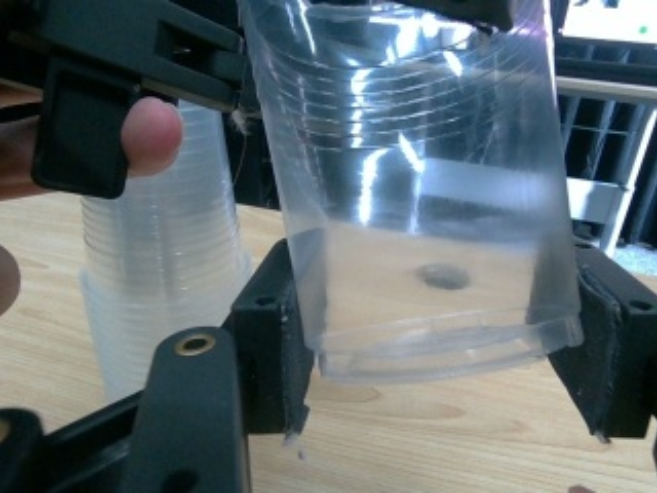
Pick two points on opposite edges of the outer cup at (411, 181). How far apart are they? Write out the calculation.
True span ~ 5.4 cm
Endpoints: (282, 196), (563, 164)
Apparent span = sqrt((563 - 282)**2 + (196 - 164)**2) = 283 px
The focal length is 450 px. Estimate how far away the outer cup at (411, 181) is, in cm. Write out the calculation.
Depth = focal length * true span / apparent span = 450 * 5.4 / 283 = 8.6 cm
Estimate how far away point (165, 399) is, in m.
0.060
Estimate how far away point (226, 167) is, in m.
0.190
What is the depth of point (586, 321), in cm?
8.9
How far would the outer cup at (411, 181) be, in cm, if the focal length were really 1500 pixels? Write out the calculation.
Depth = focal length * true span / apparent span = 1500 * 5.4 / 283 = 28.6 cm
